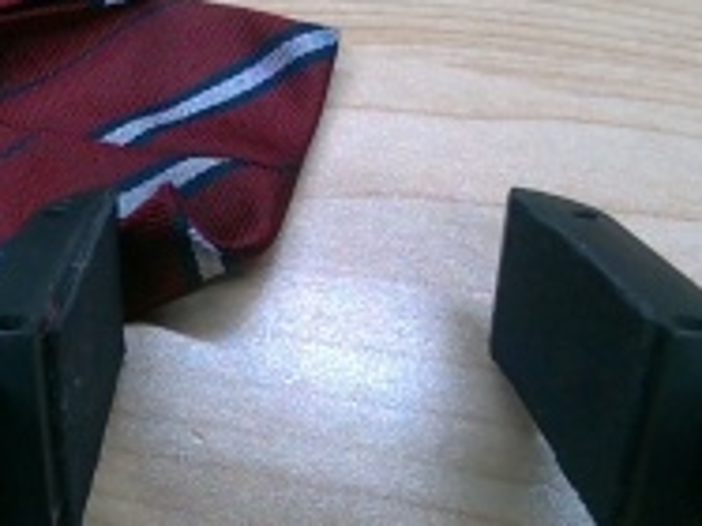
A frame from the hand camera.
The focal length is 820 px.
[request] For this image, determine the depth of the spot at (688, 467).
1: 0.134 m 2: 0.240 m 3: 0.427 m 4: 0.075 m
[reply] 4
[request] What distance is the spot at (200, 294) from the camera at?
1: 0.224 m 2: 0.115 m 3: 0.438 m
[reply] 2
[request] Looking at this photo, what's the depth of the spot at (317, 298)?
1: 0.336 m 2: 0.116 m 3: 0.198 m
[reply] 2
